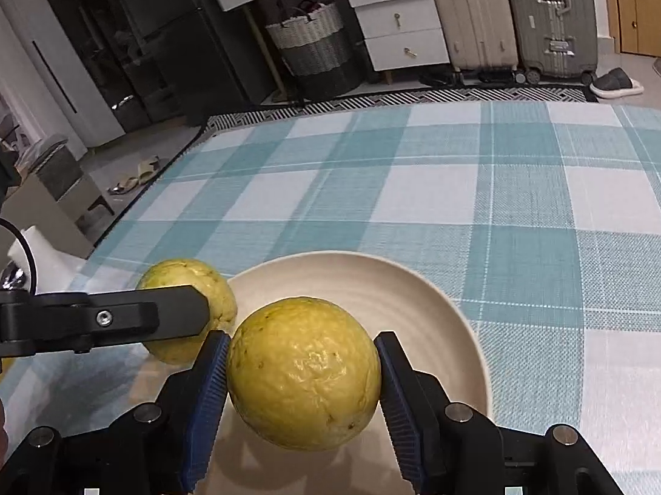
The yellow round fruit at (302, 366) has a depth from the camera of 94 mm.
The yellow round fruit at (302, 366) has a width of 44 mm.
